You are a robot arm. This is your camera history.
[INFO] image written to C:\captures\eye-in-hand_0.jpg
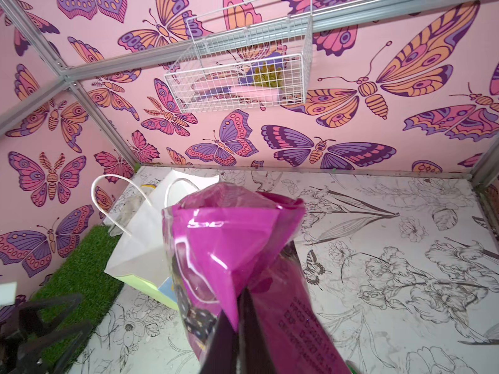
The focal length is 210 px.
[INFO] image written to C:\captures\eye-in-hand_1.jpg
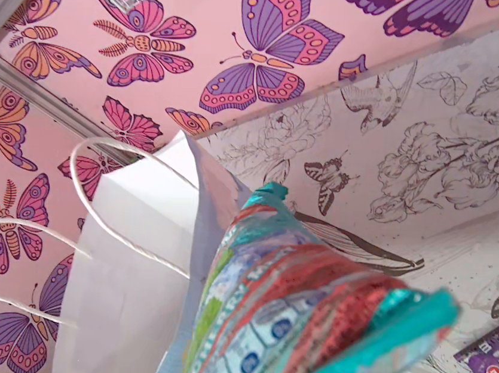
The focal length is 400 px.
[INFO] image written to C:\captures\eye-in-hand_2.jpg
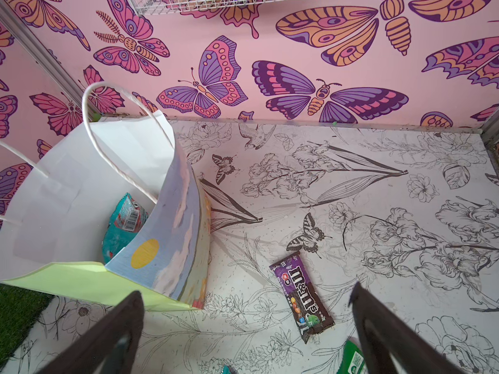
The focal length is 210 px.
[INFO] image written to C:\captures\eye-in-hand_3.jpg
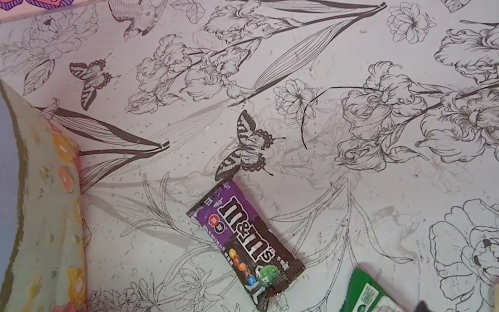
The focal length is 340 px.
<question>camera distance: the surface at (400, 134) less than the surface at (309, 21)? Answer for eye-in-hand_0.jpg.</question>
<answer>No.</answer>
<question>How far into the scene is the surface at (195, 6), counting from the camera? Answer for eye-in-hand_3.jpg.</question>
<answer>51.5 cm, roughly.</answer>
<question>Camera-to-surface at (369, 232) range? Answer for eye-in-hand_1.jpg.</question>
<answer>About 49.9 cm.</answer>
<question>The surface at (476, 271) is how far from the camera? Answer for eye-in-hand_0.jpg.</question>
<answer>Roughly 46.1 cm.</answer>
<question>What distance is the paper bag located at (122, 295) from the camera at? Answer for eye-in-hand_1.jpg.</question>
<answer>38.2 cm from the camera.</answer>
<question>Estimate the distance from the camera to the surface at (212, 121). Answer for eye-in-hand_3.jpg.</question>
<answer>Around 42.5 cm.</answer>
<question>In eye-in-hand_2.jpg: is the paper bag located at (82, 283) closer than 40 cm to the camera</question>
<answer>Yes.</answer>
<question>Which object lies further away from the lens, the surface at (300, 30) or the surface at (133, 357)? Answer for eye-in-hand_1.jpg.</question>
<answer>The surface at (300, 30), it's more distant.</answer>
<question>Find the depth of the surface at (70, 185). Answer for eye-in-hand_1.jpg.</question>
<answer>The surface at (70, 185) sits about 88.3 cm away.</answer>
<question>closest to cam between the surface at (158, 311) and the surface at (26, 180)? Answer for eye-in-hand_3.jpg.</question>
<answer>The surface at (26, 180), it seems.</answer>
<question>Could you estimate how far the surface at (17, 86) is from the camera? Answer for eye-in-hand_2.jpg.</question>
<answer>Depth: 57.2 cm.</answer>
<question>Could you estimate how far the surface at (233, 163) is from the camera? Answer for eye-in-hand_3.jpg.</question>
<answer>Roughly 39.7 cm from the viewpoint.</answer>
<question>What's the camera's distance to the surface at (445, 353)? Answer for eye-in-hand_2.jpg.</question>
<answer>That's 32.0 cm.</answer>
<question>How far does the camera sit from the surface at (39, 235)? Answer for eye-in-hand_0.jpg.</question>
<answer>Somewhere near 63.2 cm.</answer>
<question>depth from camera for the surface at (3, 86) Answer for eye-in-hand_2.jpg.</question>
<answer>The surface at (3, 86) sits about 54.5 cm away.</answer>
